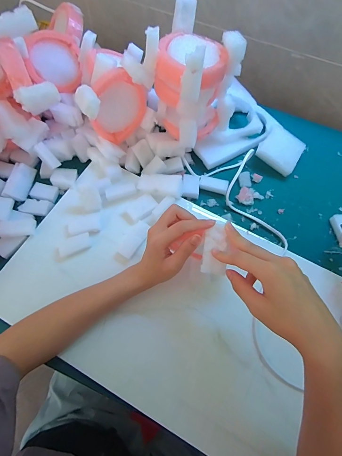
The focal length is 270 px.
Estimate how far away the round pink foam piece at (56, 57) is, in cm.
48.3
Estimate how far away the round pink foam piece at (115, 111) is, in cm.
44.2
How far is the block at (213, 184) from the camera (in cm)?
48.0
